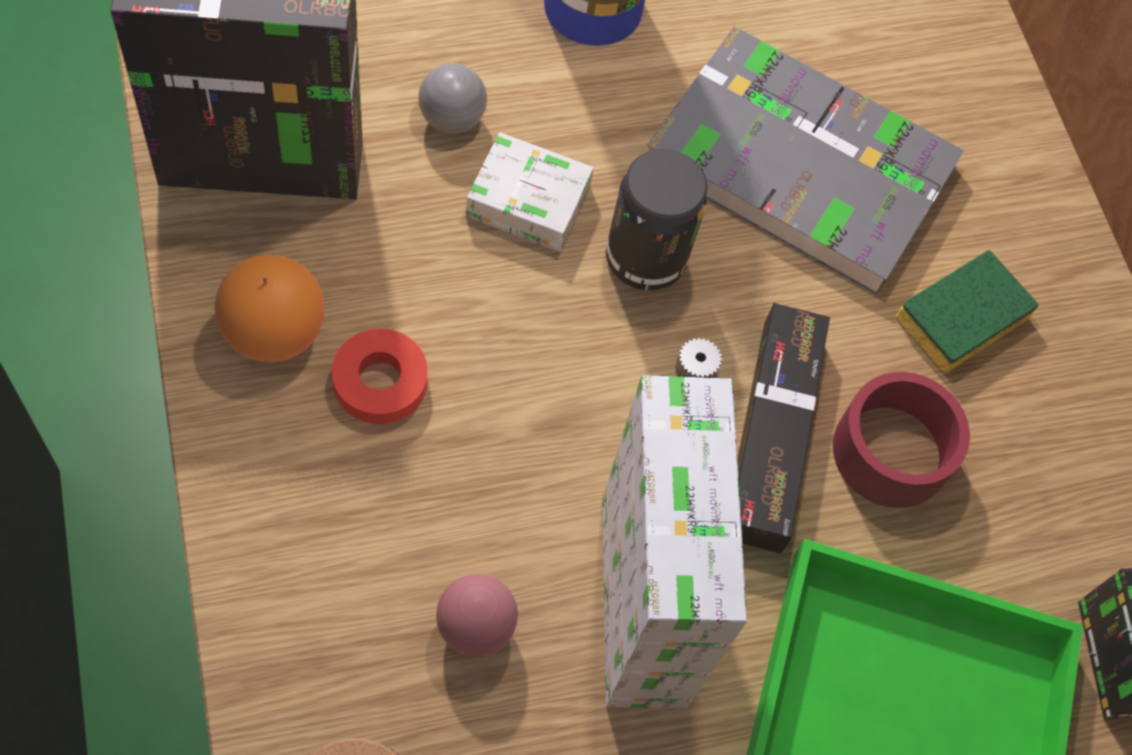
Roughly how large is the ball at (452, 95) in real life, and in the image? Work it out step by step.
True span ≈ 5.5 cm
Edge pixels: (452, 64), (452, 133)
Span in pixels = 133 − 64 = 69 px
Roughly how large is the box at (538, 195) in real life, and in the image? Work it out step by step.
True span ≈ 8.5 cm
Edge pixels: (480, 173), (578, 210)
Span in pixels = √((578 − 480)² + (210 − 173)²) = 105 px
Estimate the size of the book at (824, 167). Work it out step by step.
True span ≈ 22.3 cm
Edge pixels: (686, 90), (920, 222)
Span in pixels = √((920 − 686)² + (222 − 90)²) = 269 px
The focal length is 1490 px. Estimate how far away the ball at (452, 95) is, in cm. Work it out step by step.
Depth = focal length × true span / span in pixels = 1490 × 5.5 / 69 = 118.8 cm
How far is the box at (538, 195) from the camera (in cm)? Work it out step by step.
Depth = focal length × true span / span in pixels = 1490 × 8.5 / 105 = 120.6 cm
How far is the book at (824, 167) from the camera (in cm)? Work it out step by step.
Depth = focal length × true span / span in pixels = 1490 × 22.3 / 269 = 123.5 cm
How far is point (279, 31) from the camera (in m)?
1.016
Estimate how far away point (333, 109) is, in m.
1.094
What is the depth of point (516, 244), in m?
1.199
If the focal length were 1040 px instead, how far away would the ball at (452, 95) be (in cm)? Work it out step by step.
Depth = focal length × true span / span in pixels = 1040 × 5.5 / 69 = 82.9 cm
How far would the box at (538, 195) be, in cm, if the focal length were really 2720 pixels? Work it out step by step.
Depth = focal length × true span / span in pixels = 2720 × 8.5 / 105 = 220.2 cm
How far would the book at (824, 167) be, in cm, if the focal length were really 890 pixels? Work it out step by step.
Depth = focal length × true span / span in pixels = 890 × 22.3 / 269 = 73.8 cm
